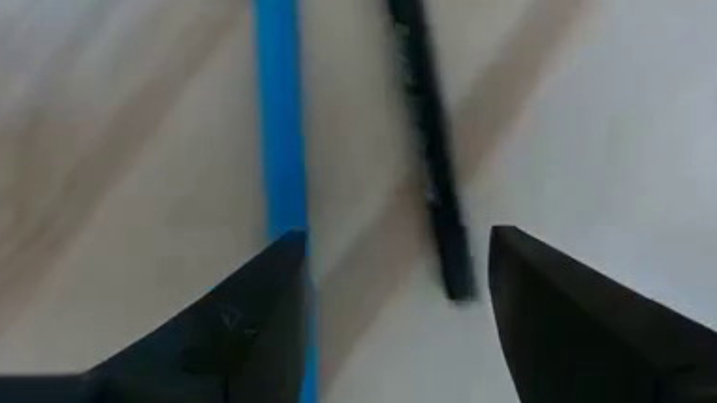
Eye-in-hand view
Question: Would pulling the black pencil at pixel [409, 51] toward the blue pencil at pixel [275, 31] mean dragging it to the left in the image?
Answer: Yes

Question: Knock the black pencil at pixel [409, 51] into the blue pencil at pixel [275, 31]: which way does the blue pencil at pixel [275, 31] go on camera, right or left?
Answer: Left

